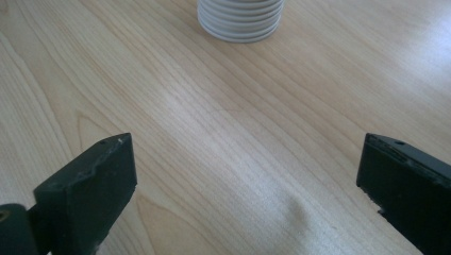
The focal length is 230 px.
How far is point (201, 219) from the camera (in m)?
0.124
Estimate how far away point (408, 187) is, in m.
0.069
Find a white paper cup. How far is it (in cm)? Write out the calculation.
Location: (238, 20)
Edges: (199, 21), (279, 21)
Size in pixels = 279 - 199 = 80 px
Real size: about 6.6 cm
Distance = focal length * real size / size in pixels = 230 * 6.6 / 80 = 19.0 cm
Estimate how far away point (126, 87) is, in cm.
16.5
